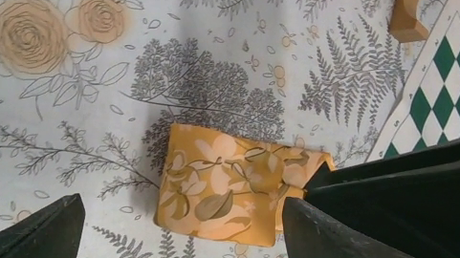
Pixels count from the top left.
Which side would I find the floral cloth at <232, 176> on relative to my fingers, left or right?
Right, I think.
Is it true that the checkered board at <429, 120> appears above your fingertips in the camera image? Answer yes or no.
Yes.
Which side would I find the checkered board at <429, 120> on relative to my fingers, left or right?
Right, I think.
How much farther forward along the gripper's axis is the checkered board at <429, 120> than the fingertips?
It's 22.7cm.
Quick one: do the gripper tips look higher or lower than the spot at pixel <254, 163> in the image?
The gripper tips are lower in the image.
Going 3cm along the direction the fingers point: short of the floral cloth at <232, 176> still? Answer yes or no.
Yes
